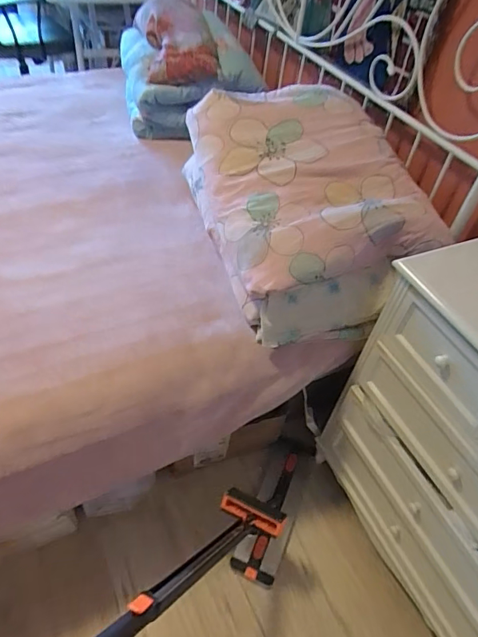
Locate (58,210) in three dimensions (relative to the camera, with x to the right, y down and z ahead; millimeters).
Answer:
(-484, -288, 1217)

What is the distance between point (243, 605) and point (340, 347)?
26.78 inches

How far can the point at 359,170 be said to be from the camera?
102.3cm

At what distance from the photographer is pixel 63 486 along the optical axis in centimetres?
85.1

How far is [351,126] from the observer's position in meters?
1.070

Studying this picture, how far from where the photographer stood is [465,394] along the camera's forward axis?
81.0cm

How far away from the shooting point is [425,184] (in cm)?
110.4

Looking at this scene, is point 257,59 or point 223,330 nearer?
point 223,330

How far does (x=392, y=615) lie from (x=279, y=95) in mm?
1344

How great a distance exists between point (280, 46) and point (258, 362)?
998 mm

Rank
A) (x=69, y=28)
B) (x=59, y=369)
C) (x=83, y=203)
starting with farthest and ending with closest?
1. (x=69, y=28)
2. (x=83, y=203)
3. (x=59, y=369)

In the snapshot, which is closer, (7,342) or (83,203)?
(7,342)

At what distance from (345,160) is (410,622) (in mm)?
1153

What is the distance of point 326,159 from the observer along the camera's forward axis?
102.8 cm

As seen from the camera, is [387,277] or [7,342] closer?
[7,342]

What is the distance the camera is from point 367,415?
1.065 meters

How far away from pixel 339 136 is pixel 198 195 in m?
0.363

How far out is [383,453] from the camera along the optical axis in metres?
1.046

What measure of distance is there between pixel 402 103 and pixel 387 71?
0.081 metres

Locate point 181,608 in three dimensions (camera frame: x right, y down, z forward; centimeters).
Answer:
(-13.8, 69.4, 109.1)

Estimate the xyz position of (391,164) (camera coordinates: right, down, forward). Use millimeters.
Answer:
(350, -353, 1042)

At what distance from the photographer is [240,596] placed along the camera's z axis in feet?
3.717

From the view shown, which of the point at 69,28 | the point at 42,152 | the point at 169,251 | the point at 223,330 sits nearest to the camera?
the point at 223,330
